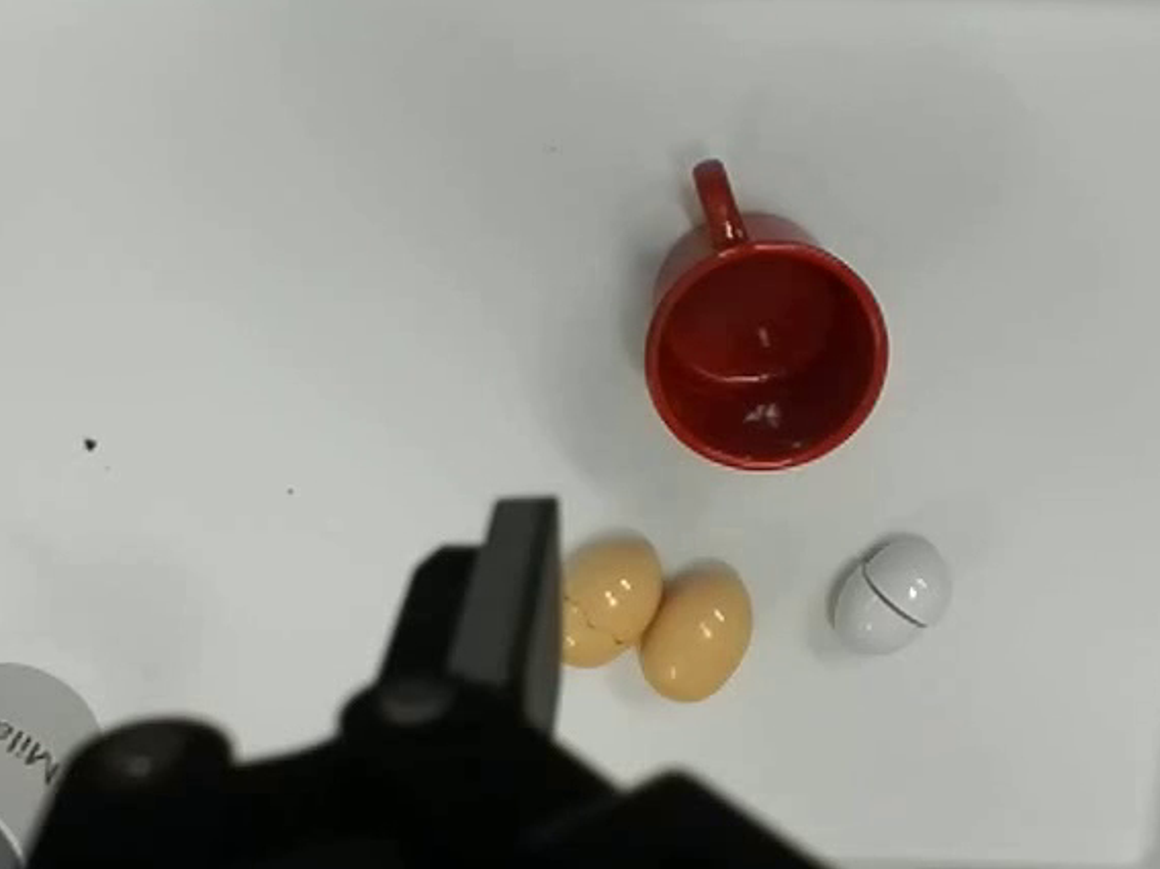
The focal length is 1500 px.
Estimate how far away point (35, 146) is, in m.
0.618
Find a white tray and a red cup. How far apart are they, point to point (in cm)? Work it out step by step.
White tray: pixel (199, 187), depth ≈ 62.3 cm
Red cup: pixel (764, 356), depth ≈ 63.6 cm
Difference in the image plane ≈ 24.5 cm
Depth difference = 63.6 − 62.3 = 1.3 cm
Total distance = √(difference in the image plane² + depth difference²) = √(24.5² + 1.3²) = 24.5 cm
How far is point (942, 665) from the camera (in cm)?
69.8
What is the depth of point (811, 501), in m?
0.670
